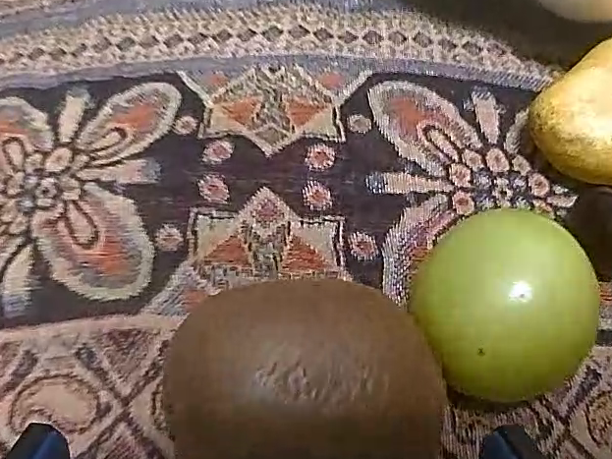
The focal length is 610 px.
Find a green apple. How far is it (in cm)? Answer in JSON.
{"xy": [508, 306], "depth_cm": 13.0}
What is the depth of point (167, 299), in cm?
17.2
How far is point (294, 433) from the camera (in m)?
0.12
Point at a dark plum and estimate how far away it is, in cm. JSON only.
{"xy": [611, 222], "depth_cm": 16.1}
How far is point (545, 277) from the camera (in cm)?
13.0
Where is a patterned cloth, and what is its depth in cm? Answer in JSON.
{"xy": [105, 193], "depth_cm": 18.9}
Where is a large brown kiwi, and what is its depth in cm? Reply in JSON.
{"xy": [306, 394], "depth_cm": 11.7}
